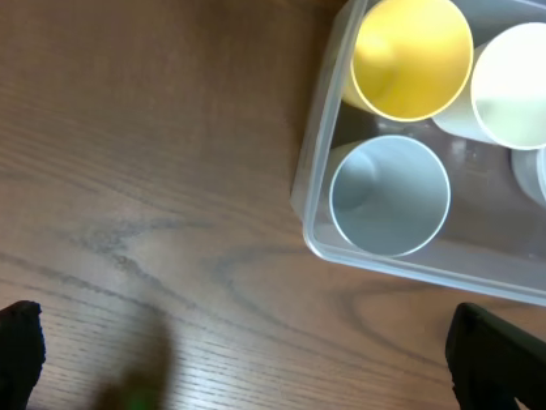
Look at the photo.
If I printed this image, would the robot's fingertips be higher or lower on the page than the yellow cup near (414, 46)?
lower
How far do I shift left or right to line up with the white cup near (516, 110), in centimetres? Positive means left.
-18
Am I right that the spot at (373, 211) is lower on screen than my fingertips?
no
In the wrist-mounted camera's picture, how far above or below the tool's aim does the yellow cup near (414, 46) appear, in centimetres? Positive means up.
+2
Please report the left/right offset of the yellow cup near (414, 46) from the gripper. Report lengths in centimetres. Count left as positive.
-12
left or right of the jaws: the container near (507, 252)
right
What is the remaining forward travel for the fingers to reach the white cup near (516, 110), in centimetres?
20
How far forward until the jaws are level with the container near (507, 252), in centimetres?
23
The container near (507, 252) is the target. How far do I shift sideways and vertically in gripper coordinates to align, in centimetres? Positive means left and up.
(-23, -15)
